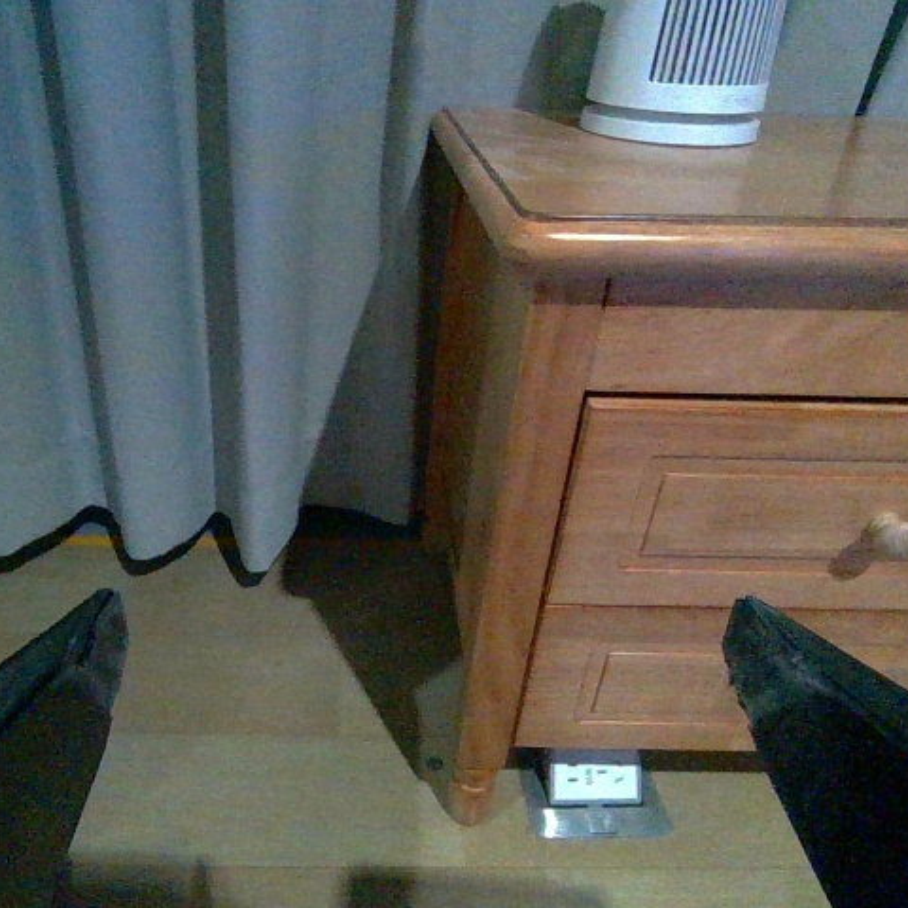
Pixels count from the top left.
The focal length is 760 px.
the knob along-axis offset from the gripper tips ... 10.4 in
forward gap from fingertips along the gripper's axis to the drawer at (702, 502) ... 11.2 in
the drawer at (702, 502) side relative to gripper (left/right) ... right
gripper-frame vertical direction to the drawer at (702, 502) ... down
